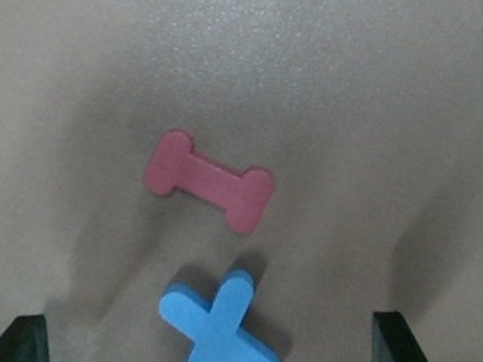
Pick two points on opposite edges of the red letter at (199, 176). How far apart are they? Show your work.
Real size: about 3.2 cm
Endpoints: (153, 154), (265, 207)
Size in the image = sqrt((265 - 153)^2 + (207 - 154)^2) = 124 px
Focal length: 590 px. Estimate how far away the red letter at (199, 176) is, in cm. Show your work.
Depth = focal length * real size / size in the image = 590 * 3.2 / 124 = 15.2 cm
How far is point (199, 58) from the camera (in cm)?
15.6
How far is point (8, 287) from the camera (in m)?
0.160
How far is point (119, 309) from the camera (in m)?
0.160
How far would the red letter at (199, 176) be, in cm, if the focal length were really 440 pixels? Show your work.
Depth = focal length * real size / size in the image = 440 * 3.2 / 124 = 11.4 cm
